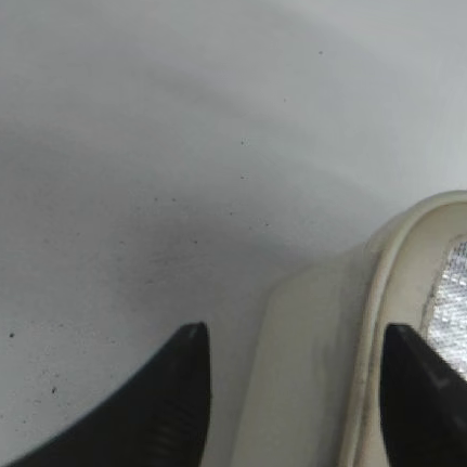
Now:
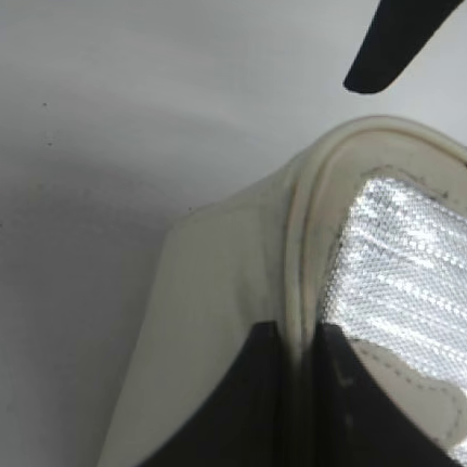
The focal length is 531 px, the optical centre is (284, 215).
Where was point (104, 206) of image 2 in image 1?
[280, 242]
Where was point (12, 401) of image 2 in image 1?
hidden
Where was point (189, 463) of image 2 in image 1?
on the gripper
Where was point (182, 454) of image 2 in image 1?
on the gripper
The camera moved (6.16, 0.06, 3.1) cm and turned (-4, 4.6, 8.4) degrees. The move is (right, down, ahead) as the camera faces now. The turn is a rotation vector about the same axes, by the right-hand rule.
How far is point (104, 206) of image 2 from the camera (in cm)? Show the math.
In image 1: (280, 242)
Lens distortion: small
Without the rotation = (280, 242) rotated by (4, -4.6, -8.4) degrees = (239, 208)
Parallax in x = 239 - 104 = 135 px
Pixels from centre = 239 - 284 = -45 px
Depth = (focal length * move right - pixels from centre * move ahead) / parallax = (531 * 6.16 - (-45) * 3.1) / 135 = (3270.96 - (-139.5)) / 135 = 3410.46 / 135 = 25.3 cm
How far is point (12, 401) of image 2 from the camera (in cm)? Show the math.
In image 1: hidden, so can't triangulate
Estimated depth ≈ 23.0 cm
